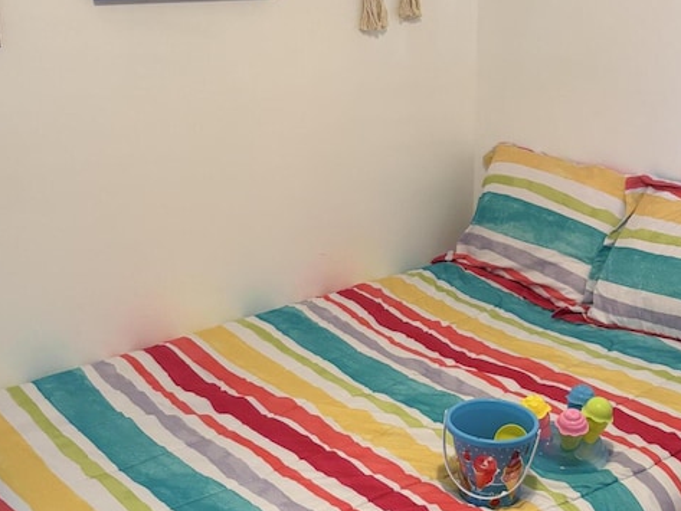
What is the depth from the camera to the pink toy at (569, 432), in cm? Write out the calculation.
Edge pixels: (571, 407), (571, 451)
True size across the line of sight ≈ 8.5 cm
Size in pixels = 451 − 407 = 44 px
Focal length ≈ 930 px
Distance = focal length × true size ÷ size in pixels = 930 × 8.5 ÷ 44 = 179.7 cm
